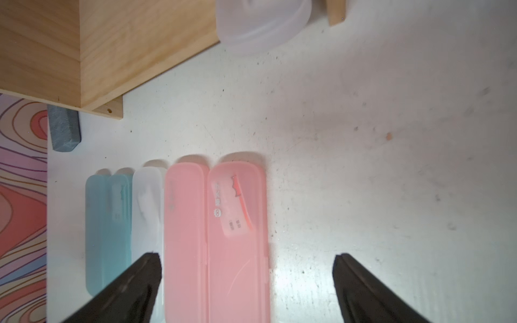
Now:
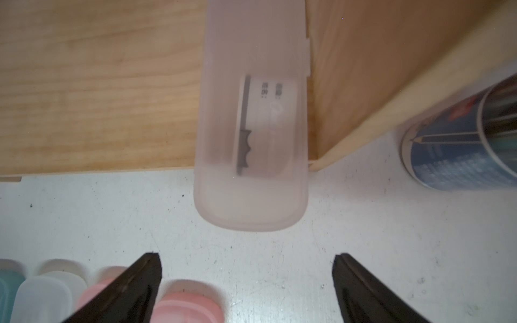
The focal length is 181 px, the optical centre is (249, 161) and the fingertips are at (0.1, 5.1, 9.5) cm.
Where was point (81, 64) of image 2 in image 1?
out of view
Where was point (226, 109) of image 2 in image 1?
out of view
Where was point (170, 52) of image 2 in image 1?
out of view
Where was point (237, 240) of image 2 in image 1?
[270, 111]
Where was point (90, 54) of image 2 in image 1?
out of view
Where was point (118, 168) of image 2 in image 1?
[170, 54]
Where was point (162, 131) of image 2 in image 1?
[193, 12]
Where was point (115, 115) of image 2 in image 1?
[163, 18]
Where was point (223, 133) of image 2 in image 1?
out of view
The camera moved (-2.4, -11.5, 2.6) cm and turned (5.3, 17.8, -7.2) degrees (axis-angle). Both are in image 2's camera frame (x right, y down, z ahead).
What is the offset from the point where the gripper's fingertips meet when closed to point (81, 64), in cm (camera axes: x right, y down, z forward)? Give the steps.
In image 1: out of view, so can't triangulate
Estimated depth ≈ 17.7 cm
Right of the camera ≈ -16.4 cm
Down from the camera ≈ -8.9 cm
Offset = (right, down, depth) − fingertips = (-16.4, -8.9, 17.7) − (0.1, 5.1, 9.5) = (-16.5, -14.0, 8.2) cm
Is that point where the fingertips would close? no
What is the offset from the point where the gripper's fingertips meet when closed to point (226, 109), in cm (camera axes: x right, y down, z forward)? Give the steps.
In image 1: out of view, so can't triangulate
Estimated depth ≈ 12.8 cm
Right of the camera ≈ -1.7 cm
Down from the camera ≈ -3.4 cm
Offset = (right, down, depth) − fingertips = (-1.7, -3.4, 12.8) − (0.1, 5.1, 9.5) = (-1.8, -8.5, 3.3) cm
Is that point where the fingertips would close? no
